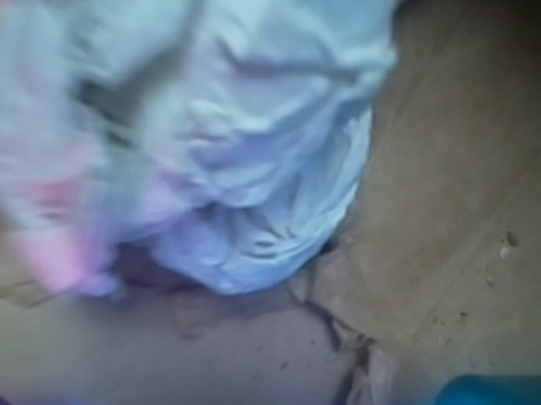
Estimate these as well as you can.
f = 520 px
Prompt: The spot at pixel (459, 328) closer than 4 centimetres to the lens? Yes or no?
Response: no

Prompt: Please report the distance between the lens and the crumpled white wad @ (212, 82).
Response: 4.0 centimetres

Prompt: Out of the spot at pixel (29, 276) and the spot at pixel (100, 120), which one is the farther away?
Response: the spot at pixel (29, 276)

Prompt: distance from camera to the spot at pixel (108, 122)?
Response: 4.3 centimetres

